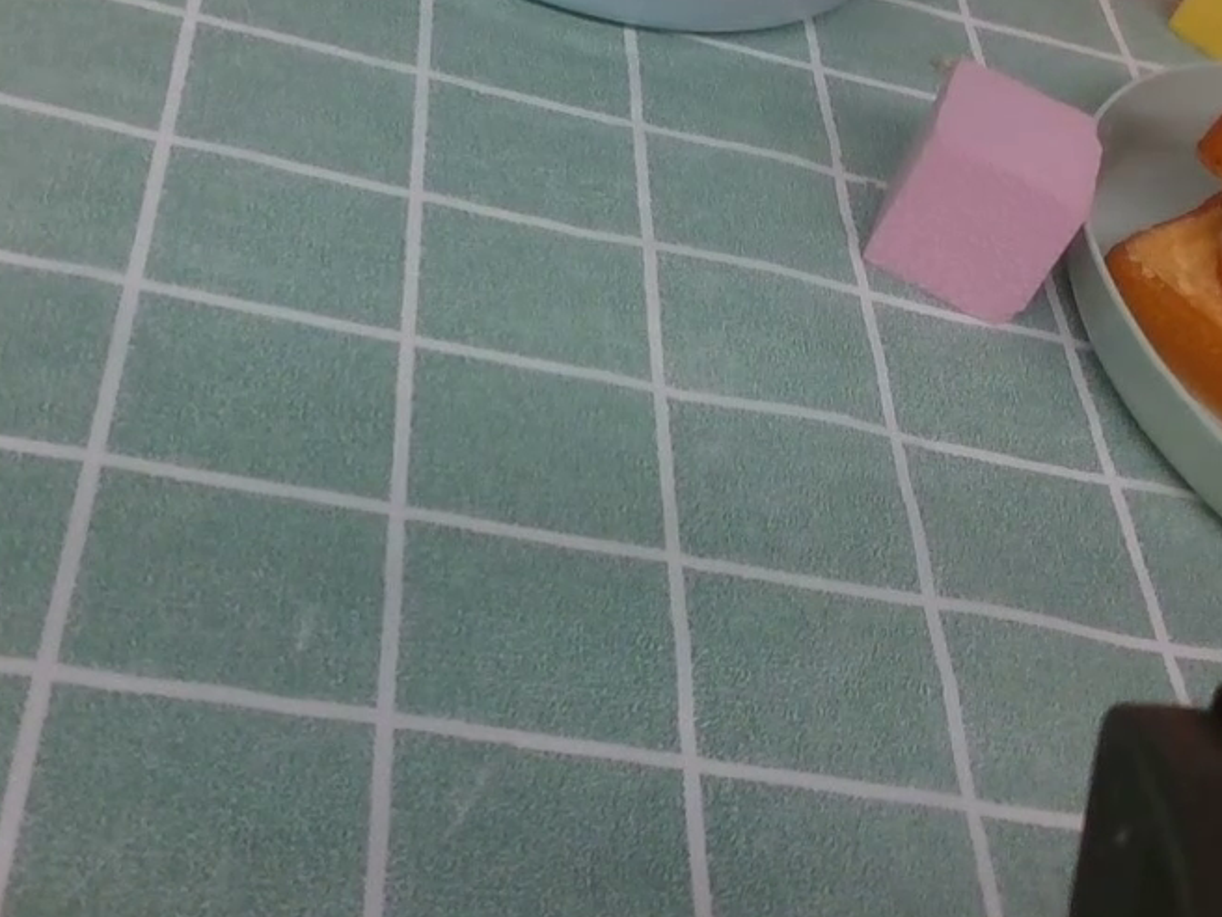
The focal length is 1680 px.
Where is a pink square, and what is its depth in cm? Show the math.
Pixel: (993, 192)
Edge pixels: (937, 299), (1045, 95)
Size in pixels = sqrt((1045 - 937)^2 + (299 - 95)^2) = 231 px
Actual size ≈ 4.8 cm
Depth = focal length * actual size / size in pixels = 1680 * 4.8 / 231 = 34.9 cm
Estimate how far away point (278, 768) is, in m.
0.236
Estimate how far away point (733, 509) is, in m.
0.299
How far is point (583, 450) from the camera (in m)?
0.298
